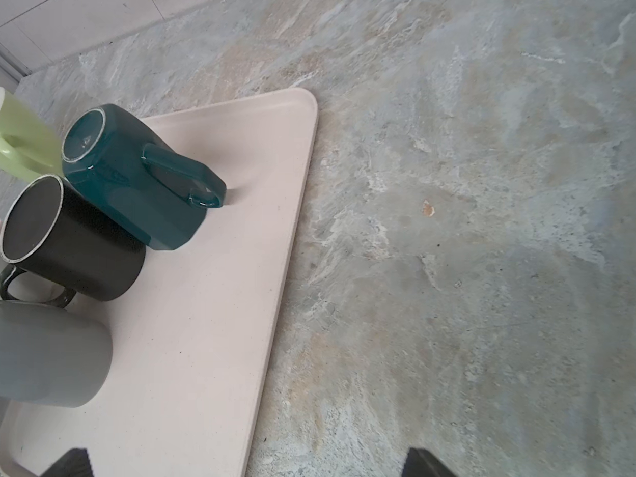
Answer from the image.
Question: I want to know how far the point at <581, 474> is from the camera. Report lengths in cm.
Answer: The depth of the point at <581, 474> is 19.1 centimetres.

Question: Check whether the distance from the camera to the point at <264, 326> is below 61 centimetres.
Answer: yes

Question: which of the point at <578, 398> and the point at <139, 267> does the camera see from farther away
Answer: In terms of distance to the camera, between the point at <578, 398> and the point at <139, 267> the larger belongs to the point at <139, 267>.

Question: Measured from the camera, is the point at <77, 93> farther than the point at <313, 381>?
Answer: yes

Question: Need depth of the point at <421, 414> from the camera. Report lengths in cm.
Answer: The z-distance from the camera to the point at <421, 414> is 21.6 centimetres.

Question: Please estimate how far the point at <578, 398> lies from the point at <139, 267>. Report lengths in cm.
Answer: In the real scene, the point at <578, 398> and the point at <139, 267> are separated by 33.9 centimetres, point to point.

